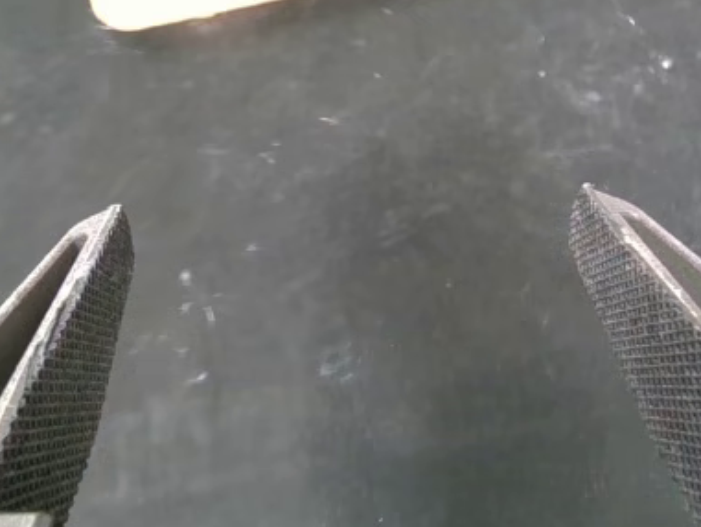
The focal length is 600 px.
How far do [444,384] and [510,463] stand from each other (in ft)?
0.159

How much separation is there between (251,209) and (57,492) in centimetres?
25.9

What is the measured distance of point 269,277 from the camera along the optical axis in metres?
0.324

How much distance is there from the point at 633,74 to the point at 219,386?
12.32 inches

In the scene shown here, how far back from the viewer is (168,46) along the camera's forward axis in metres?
0.375

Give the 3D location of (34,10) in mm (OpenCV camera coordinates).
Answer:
(-214, -171, 377)

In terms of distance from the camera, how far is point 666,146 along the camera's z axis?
0.364 metres

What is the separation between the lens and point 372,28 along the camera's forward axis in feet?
1.278

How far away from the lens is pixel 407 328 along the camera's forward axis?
319mm

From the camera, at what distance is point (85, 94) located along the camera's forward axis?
1.165ft

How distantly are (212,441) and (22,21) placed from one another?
301mm

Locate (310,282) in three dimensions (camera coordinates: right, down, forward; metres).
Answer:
(-0.023, 0.010, 0.325)

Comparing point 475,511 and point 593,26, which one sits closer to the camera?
point 475,511

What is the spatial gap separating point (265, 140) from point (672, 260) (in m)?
0.284

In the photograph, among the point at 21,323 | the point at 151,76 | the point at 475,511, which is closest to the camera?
the point at 21,323

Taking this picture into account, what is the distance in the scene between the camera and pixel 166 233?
32.8 centimetres

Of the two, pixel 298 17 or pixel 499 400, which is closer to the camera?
pixel 499 400

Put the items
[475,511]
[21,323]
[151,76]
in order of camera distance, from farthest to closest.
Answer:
[151,76] > [475,511] > [21,323]

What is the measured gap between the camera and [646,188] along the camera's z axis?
0.356m

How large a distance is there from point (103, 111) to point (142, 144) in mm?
36

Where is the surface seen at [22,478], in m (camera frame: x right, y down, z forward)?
(-0.043, 0.028, 0.076)

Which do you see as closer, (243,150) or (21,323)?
(21,323)

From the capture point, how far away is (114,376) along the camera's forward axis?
12.08 inches
